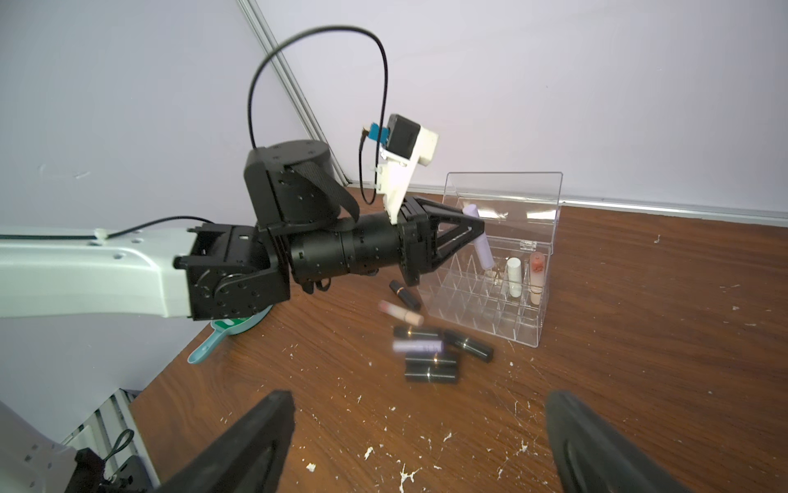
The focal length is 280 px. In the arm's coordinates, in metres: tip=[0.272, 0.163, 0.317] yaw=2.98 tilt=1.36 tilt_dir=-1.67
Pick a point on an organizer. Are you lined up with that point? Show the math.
Organizer: at (525, 325)
Going straight down, the gripper lands: below the image
Gap right in the image ≈ 0.093 m
Gap up in the image ≈ 0.206 m
Image right, in the arm's axes = (cos(yaw), sin(yaw)) = (cos(2.98), sin(2.98)) = (-0.987, 0.161)
Image up, in the arm's axes = (-sin(yaw), cos(yaw)) = (-0.161, -0.987)
Move = gap right * image right + gap up * image up = 0.093 * (-0.987, 0.161) + 0.206 * (-0.161, -0.987) = (-0.125, -0.188) m
Target = tip + move = (0.272, 0.163) + (-0.125, -0.188) = (0.147, -0.025) m
Length of the move = sqrt((-0.125)^2 + (-0.188)^2) = 0.226 m
Lined up (within 0.02 m)? 0.226 >= 0.02, so no
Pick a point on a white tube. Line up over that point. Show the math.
White tube: at (514, 277)
Going straight down, the gripper lands: below the image
Gap right in the image ≈ 0.094 m
Gap up in the image ≈ 0.251 m
Image right, in the arm's axes = (cos(yaw), sin(yaw)) = (cos(2.98), sin(2.98)) = (-0.987, 0.161)
Image up, in the arm's axes = (-sin(yaw), cos(yaw)) = (-0.161, -0.987)
Move = gap right * image right + gap up * image up = 0.094 * (-0.987, 0.161) + 0.251 * (-0.161, -0.987) = (-0.133, -0.233) m
Target = tip + move = (0.272, 0.163) + (-0.133, -0.233) = (0.139, -0.070) m
Length of the move = sqrt((-0.133)^2 + (-0.233)^2) = 0.268 m
Lined up already (within 0.02 m)? 0.268 >= 0.02, so no
